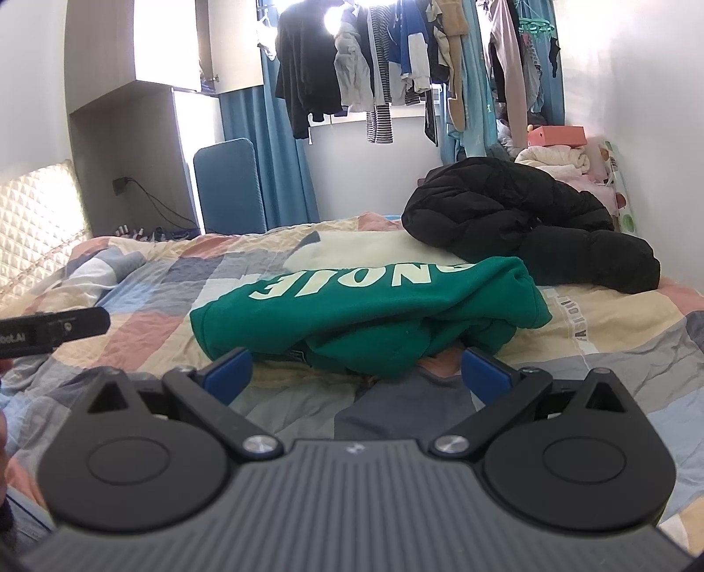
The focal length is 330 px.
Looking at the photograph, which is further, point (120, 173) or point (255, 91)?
point (255, 91)

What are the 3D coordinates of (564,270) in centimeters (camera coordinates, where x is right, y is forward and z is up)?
(46.7, 61.9, 0.9)

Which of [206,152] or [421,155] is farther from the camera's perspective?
[421,155]

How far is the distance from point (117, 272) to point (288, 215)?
176.5 cm

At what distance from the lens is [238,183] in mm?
1691

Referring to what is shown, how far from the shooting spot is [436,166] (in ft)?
8.920

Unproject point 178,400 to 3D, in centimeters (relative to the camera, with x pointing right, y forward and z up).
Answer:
(-4.5, 7.1, -3.2)

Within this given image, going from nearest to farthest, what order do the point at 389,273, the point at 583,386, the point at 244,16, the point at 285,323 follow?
the point at 583,386
the point at 285,323
the point at 389,273
the point at 244,16

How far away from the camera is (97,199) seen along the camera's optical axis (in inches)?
52.12

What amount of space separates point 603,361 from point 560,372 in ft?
0.304

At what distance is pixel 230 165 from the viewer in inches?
65.04

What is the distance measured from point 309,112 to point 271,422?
1.573 meters

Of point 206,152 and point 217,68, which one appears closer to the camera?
point 206,152

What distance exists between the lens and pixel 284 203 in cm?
253.7

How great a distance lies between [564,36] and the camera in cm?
161.7

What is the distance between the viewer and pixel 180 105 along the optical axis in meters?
1.506

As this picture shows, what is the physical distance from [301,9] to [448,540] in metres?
1.835

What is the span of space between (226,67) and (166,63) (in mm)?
901

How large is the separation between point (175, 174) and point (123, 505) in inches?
77.02

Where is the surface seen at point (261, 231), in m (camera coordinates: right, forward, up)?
(-0.525, 1.780, 0.245)

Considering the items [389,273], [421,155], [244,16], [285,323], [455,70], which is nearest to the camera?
[285,323]

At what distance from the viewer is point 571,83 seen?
1.806 metres

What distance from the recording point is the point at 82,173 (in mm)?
1182
